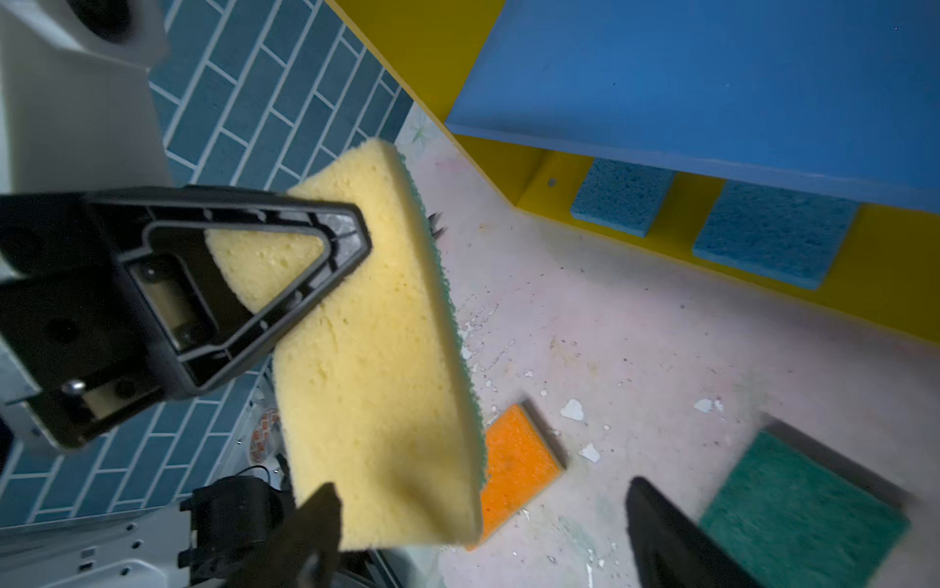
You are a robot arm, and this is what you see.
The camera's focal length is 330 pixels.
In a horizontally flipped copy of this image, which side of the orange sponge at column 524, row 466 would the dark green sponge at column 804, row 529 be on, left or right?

Left.

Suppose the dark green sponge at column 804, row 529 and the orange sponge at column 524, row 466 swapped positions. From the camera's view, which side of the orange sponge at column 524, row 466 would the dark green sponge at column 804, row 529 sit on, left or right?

Left.

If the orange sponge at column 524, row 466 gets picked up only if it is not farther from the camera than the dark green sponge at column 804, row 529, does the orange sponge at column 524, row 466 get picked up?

No.

